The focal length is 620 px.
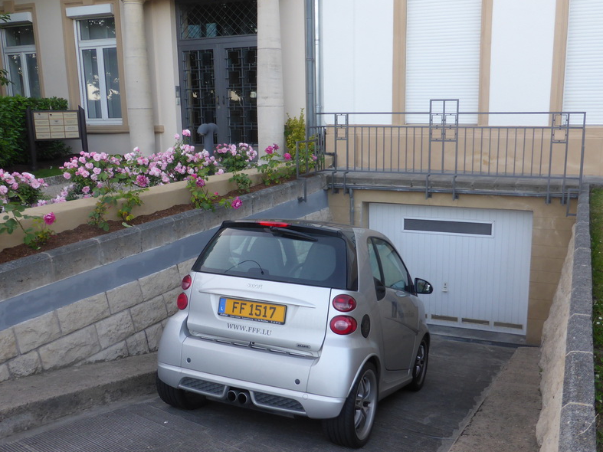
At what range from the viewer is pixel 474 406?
5.64 m

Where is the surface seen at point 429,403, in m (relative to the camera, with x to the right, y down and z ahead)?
(1.18, 1.64, 5.66)

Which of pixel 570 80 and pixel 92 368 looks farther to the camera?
pixel 570 80

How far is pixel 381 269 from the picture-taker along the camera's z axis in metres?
4.99

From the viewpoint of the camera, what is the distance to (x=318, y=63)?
39.1ft

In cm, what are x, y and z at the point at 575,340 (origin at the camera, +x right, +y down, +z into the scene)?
(162, 68, 360)

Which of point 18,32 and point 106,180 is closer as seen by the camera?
point 106,180

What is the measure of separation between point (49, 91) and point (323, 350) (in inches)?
510

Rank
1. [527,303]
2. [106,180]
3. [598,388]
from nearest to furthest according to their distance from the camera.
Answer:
[598,388] < [106,180] < [527,303]

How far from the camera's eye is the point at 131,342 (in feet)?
19.2

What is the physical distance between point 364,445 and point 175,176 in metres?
4.82

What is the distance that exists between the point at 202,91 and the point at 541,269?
7827 mm

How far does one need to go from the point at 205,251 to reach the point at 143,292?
61.5 inches

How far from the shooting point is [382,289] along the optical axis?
4.79 m

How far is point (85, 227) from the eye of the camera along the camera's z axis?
5995mm

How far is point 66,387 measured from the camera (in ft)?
14.9

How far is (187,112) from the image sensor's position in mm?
13456

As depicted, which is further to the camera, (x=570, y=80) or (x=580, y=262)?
(x=570, y=80)

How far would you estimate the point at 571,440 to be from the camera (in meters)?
2.54

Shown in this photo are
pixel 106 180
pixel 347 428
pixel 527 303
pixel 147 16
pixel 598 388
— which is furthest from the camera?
pixel 147 16

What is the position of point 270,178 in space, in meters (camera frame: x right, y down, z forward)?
(-0.47, -0.71, 9.35)

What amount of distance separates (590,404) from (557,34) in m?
9.07

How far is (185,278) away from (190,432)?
110 cm
